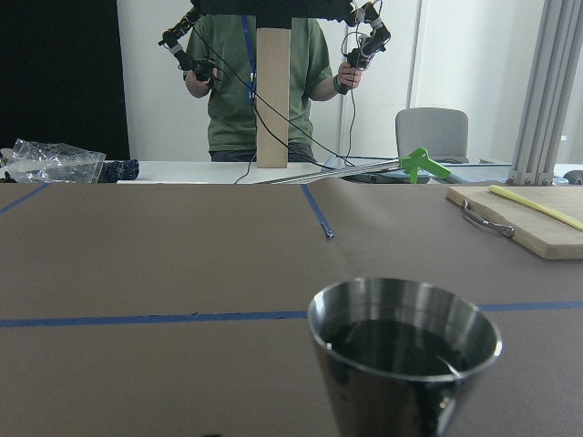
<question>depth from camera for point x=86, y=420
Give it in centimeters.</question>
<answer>22.5 cm</answer>
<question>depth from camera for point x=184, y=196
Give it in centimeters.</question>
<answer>62.4 cm</answer>
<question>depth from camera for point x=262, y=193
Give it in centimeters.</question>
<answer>65.0 cm</answer>
